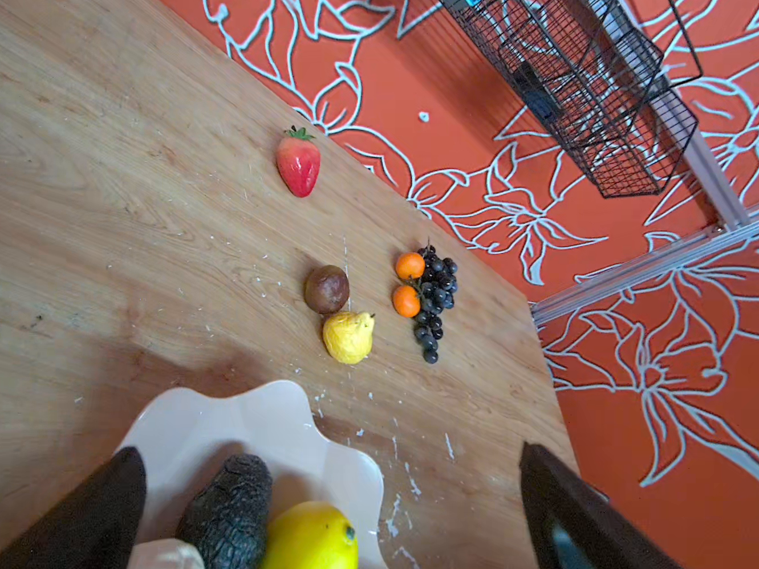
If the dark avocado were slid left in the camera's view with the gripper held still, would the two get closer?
no
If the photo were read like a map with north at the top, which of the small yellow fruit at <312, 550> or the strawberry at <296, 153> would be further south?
the small yellow fruit
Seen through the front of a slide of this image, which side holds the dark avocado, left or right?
left
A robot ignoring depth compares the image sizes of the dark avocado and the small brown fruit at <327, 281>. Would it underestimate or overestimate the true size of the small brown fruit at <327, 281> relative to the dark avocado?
underestimate
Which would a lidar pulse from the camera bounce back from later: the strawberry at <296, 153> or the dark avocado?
the strawberry
